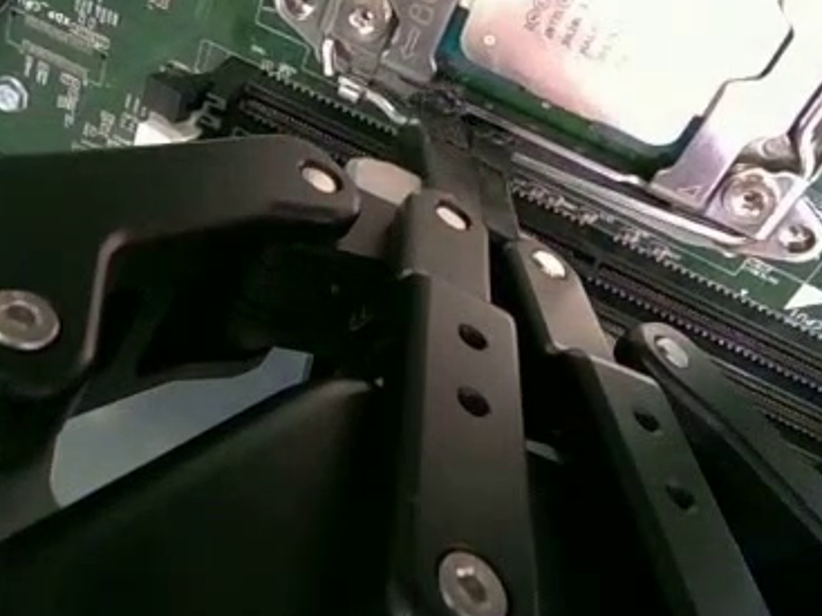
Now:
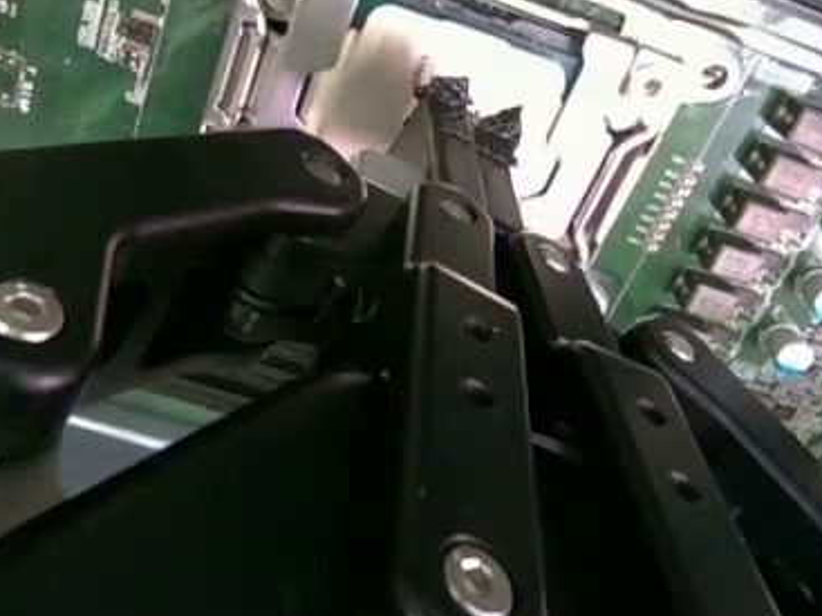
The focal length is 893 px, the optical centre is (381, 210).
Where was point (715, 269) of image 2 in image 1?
out of view
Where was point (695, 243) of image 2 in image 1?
out of view
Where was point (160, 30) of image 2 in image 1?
out of view
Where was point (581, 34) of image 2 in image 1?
out of view
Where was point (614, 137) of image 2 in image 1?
out of view
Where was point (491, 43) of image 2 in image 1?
out of view
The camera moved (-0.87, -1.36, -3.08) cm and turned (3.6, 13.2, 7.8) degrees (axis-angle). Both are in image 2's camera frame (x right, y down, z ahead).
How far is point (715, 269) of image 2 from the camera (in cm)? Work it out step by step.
Match in image 1: out of view, so can't triangulate
Estimated depth ~ 18.1 cm
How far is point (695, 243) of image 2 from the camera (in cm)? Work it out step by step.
Match in image 1: out of view, so can't triangulate
Estimated depth ~ 18.5 cm
